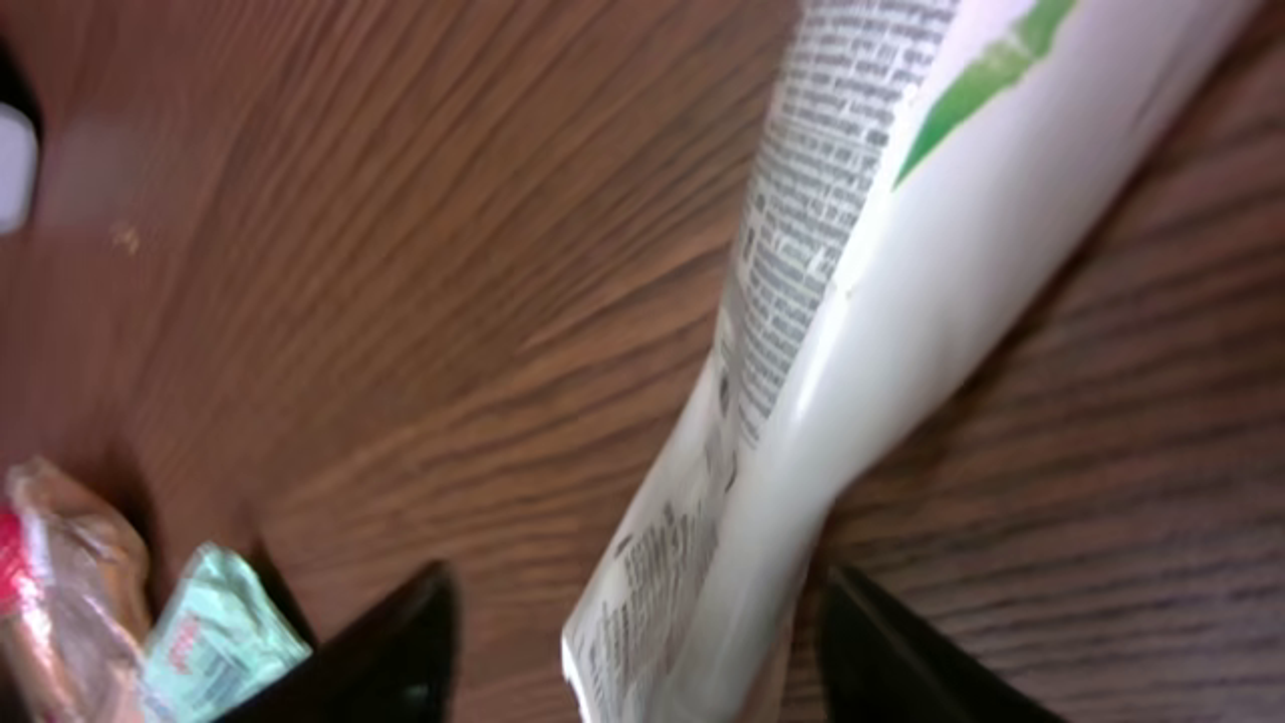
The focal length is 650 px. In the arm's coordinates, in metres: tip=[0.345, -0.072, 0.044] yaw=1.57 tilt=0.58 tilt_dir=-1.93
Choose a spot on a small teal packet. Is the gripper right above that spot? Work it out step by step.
Small teal packet: pixel (225, 645)
Spot straight below the gripper: (766, 474)
Offset right in the picture ≈ -0.217 m
Offset up in the picture ≈ -0.119 m
Picture right, in the arm's axes = (cos(yaw), sin(yaw)) = (cos(1.57), sin(1.57)) = (0.001, 1.000)
Picture up, in the arm's axes = (-sin(yaw), cos(yaw)) = (-1.000, 0.001)
Move = offset right * picture right + offset up * picture up = -0.217 * (0.001, 1.000) + (-0.119) * (-1.000, 0.001) = (0.119, -0.217) m
Goal = tip + move = (0.345, -0.072) + (0.119, -0.217) = (0.464, -0.289) m
Distance to move = sqrt(0.119^2 + (-0.217)^2) = 0.247 m
Lined up (within 0.02 m)? 0.247 >= 0.02, so no
